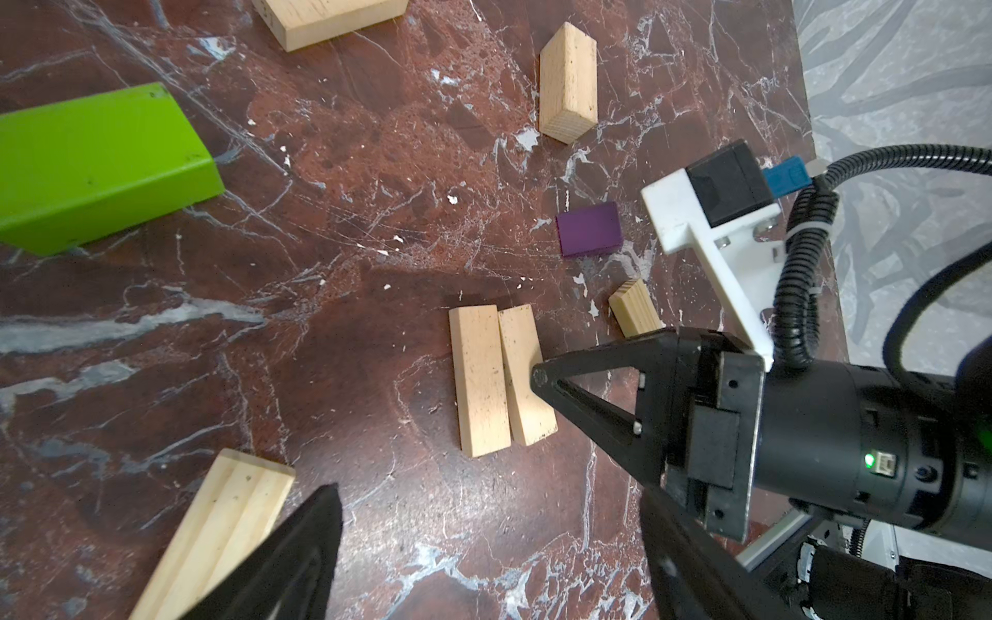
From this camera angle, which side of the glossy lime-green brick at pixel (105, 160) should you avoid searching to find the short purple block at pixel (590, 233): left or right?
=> left
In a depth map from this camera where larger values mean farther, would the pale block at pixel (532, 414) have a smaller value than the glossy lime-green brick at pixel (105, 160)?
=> no
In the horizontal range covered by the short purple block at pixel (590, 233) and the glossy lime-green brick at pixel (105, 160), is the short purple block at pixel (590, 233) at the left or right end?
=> right
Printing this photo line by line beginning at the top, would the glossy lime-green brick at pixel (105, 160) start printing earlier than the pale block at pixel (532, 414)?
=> yes
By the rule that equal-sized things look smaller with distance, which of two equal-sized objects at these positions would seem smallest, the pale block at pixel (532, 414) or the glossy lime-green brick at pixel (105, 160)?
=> the pale block
